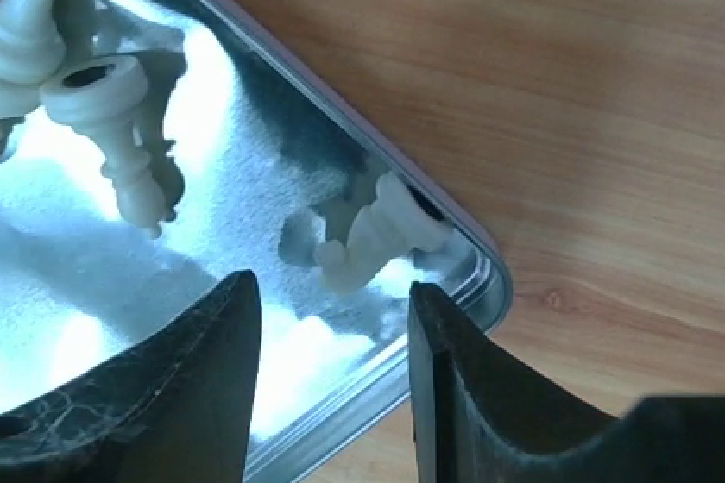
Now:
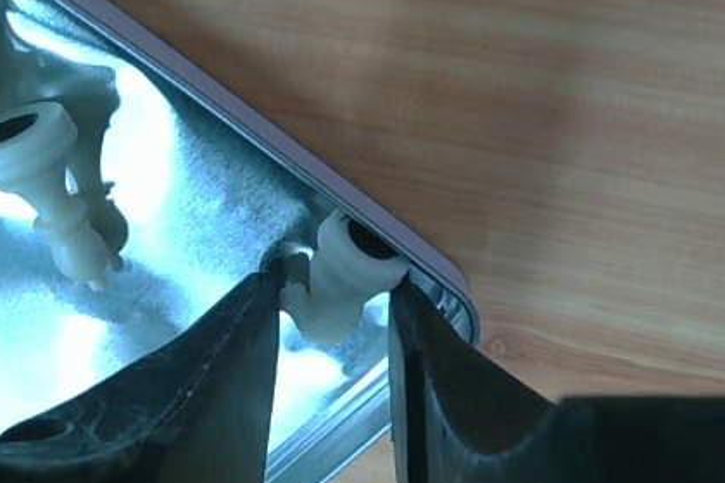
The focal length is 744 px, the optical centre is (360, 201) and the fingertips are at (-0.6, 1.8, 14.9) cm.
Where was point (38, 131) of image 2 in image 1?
[114, 80]
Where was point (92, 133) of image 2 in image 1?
[160, 91]
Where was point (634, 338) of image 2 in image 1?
[687, 298]
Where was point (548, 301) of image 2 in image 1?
[606, 255]
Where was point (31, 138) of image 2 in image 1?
[108, 85]
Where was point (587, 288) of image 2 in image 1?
[645, 244]
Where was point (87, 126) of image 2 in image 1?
[157, 82]
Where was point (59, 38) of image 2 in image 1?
out of view
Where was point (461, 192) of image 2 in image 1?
[528, 141]
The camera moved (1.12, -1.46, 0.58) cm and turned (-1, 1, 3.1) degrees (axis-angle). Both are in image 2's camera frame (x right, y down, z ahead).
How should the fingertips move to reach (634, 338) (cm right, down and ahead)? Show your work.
Same point in image 1: (687, 298)
Lens distortion: small
With the camera's turn undone = (687, 298) rotated by (1, -1, -3.1) degrees = (675, 267)
Disparity in y = 267 - 338 = -71 px
Pixels from centre = 267 - 201 = 66 px
Depth = (focal length * move down - pixels from centre * move ahead) / disparity = (744 * (-1.46) - 66 * 0.58) / (-71) = (-1086.24 - 38.28) / (-71) = -1124.52 / (-71) = 15.8 cm
Right of the camera = (x - centre x) * depth / focal length = (634 - 360) * 15.8 / 744 = 5.8 cm
Down from the camera = (y - centre y) * depth / focal length = (338 - 201) * 15.8 / 744 = 2.9 cm
From the fingertips = (right, down, depth) - fingertips = (5.8, 2.9, 15.8) - (-0.6, 1.8, 14.9) = (6.4, 1.1, 0.9) cm
Would closing now pinch that exact spot? no
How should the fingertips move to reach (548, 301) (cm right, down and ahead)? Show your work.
Same point in image 1: (606, 255)
Lens distortion: small
With the camera's turn undone = (606, 255) rotated by (1, -1, -3.1) degrees = (594, 229)
Disparity in y = 229 - 301 = -72 px
Pixels from centre = 229 - 201 = 28 px
Depth = (focal length * move down - pixels from centre * move ahead) / disparity = (744 * (-1.46) - 28 * 0.58) / (-72) = (-1086.24 - 16.24) / (-72) = -1102.48 / (-72) = 15.3 cm
Right of the camera = (x - centre x) * depth / focal length = (548 - 360) * 15.3 / 744 = 3.9 cm
Down from the camera = (y - centre y) * depth / focal length = (301 - 201) * 15.3 / 744 = 2.1 cm
From the fingertips = (right, down, depth) - fingertips = (3.9, 2.1, 15.3) - (-0.6, 1.8, 14.9) = (4.5, 0.3, 0.4) cm
Would closing now pinch that exact spot? maybe
